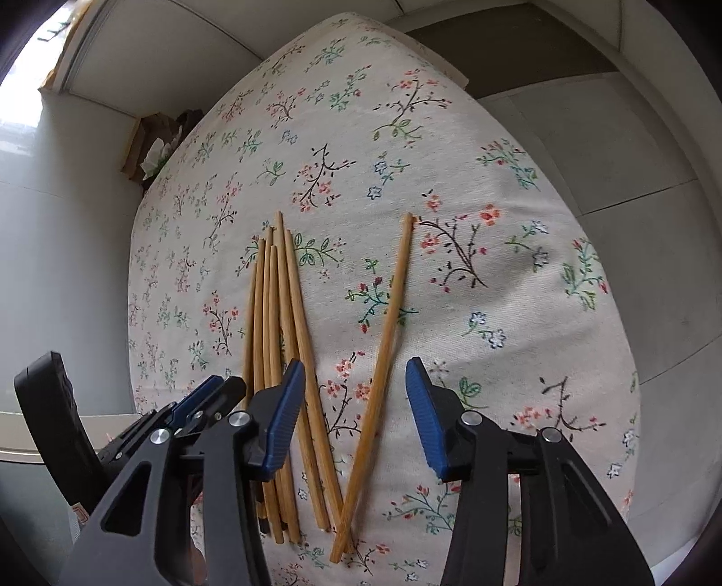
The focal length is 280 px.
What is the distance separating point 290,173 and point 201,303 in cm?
15.3

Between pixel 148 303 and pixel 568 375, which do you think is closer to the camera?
pixel 568 375

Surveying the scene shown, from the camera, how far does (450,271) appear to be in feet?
0.447

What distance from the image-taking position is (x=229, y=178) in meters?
0.250

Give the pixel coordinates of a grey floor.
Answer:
[631, 157]

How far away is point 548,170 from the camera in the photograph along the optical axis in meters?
0.365

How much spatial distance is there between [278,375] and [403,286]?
0.350ft

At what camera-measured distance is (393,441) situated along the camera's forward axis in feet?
0.457

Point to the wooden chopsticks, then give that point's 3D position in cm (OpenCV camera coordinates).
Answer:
[270, 316], at (-6.1, 1.3, 19.1)

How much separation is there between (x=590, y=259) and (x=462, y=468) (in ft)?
0.414

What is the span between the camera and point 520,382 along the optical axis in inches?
4.37

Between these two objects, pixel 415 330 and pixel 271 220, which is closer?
pixel 415 330

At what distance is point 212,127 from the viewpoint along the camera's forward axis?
0.289 meters

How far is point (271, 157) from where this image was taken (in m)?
0.219

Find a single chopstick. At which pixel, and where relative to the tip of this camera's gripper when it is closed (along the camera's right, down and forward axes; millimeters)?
[388, 334], offset (16, -17, 18)

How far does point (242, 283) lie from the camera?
0.718ft

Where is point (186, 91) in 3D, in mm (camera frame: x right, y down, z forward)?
(-505, -614, 534)

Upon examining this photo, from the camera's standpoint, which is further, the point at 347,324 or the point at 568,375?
the point at 347,324

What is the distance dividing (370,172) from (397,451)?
17.0cm

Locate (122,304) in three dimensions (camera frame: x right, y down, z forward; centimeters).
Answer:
(-54.8, 1.4, 48.0)
